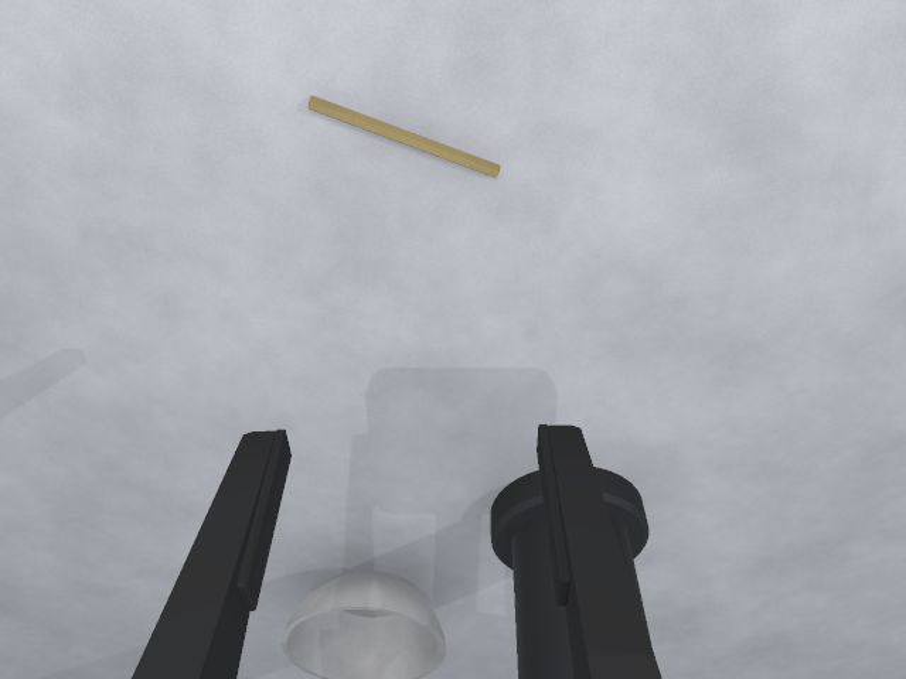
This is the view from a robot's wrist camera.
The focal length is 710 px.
Counting only the direction the gripper points, point (558, 207) is ahead of the jaw tips by 16.0cm.
For alignment with the driver bit, the direction of travel is left.
The gripper's remaining advance to be level with the driver bit is 15.5cm.
